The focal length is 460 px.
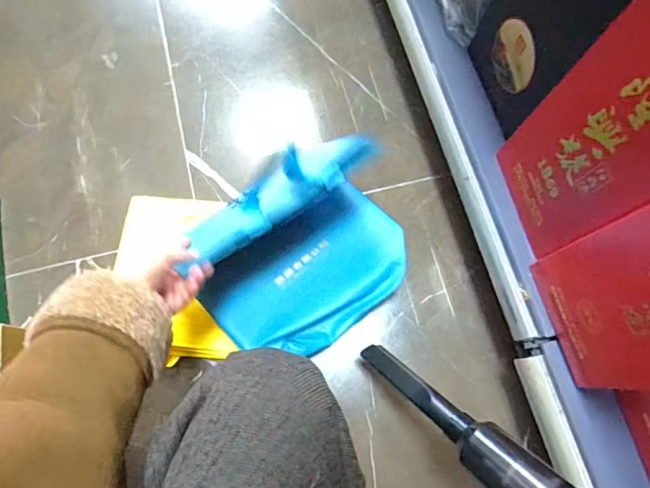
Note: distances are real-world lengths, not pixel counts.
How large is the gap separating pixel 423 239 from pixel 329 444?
1.287 feet

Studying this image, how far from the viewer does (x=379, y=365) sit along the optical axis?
1.851ft

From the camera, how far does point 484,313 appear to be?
2.189 feet

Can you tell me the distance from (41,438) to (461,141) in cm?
54.4

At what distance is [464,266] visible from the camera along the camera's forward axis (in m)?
0.686

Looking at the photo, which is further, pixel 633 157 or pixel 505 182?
pixel 505 182

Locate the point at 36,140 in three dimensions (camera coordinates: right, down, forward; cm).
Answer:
(-46.1, -16.5, 71.8)

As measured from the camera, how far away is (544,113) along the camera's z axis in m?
0.492

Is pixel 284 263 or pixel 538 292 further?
pixel 284 263

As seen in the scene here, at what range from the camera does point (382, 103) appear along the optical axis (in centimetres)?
75.6

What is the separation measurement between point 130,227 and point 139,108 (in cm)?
21.9

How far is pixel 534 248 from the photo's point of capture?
54.9 cm

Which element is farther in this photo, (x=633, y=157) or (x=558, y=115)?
(x=558, y=115)

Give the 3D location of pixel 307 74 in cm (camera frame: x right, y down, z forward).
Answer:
(-2.9, -27.8, 76.2)

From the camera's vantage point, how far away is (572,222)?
486mm

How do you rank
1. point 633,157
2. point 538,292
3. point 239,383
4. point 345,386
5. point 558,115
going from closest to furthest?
1. point 239,383
2. point 633,157
3. point 558,115
4. point 538,292
5. point 345,386

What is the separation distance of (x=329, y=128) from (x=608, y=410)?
517mm

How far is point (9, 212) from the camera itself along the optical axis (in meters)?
0.679

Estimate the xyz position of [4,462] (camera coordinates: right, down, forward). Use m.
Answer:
(-0.201, 0.137, 0.280)

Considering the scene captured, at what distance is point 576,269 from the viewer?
18.66 inches

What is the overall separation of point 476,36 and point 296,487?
0.565 m

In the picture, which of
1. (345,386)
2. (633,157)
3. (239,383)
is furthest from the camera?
(345,386)

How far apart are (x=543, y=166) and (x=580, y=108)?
0.261 feet
